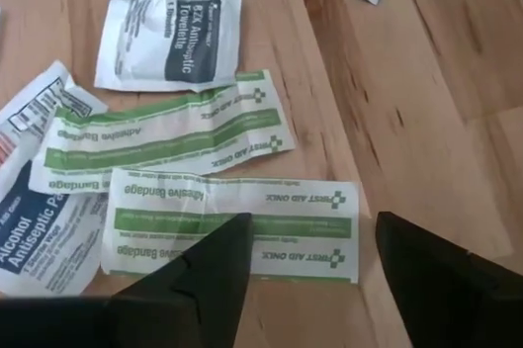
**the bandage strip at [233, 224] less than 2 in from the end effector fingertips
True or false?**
true

